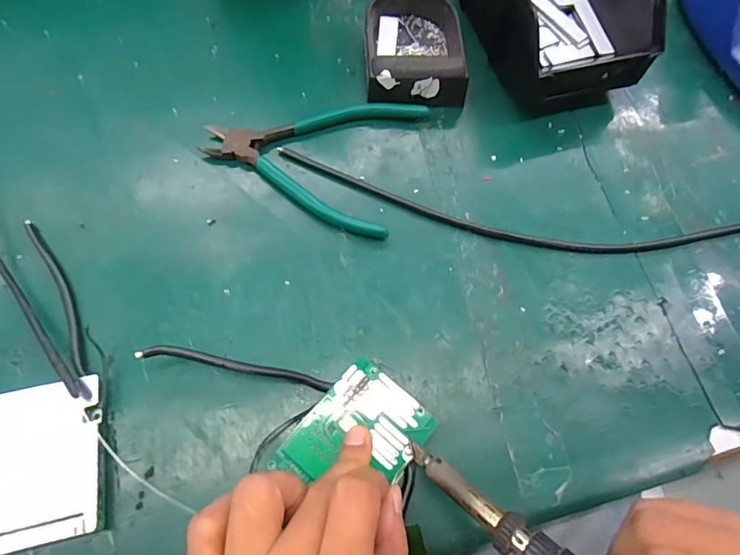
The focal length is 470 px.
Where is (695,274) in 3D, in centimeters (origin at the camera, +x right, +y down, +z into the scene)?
(22.5, -0.2, 31.4)

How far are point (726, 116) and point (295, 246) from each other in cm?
36.9

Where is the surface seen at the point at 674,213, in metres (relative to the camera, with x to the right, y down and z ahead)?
(0.222, -0.047, 0.330)

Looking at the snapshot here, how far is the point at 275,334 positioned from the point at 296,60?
23.0cm

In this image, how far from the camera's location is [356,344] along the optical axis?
294mm

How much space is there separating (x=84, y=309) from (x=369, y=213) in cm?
19.1

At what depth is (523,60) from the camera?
330 millimetres

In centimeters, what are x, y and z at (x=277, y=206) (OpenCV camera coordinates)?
(-6.5, -5.0, 33.1)

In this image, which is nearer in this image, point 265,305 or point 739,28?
point 265,305

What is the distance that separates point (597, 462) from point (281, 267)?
0.227 m

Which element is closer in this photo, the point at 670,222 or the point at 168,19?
the point at 670,222

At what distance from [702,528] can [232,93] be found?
393mm

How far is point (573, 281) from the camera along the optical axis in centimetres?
31.1

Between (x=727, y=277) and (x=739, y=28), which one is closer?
(x=727, y=277)

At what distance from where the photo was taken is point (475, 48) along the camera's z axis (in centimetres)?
38.5

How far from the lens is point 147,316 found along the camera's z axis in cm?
30.1

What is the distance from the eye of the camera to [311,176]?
33.8 centimetres

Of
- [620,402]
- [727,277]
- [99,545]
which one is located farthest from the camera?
[727,277]

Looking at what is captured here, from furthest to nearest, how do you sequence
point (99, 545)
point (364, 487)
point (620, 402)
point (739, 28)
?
point (739, 28)
point (620, 402)
point (99, 545)
point (364, 487)

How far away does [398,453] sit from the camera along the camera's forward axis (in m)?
0.262

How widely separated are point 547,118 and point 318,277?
0.723ft

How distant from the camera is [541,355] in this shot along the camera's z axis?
29.2 cm

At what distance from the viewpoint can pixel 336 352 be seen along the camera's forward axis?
29.2 cm
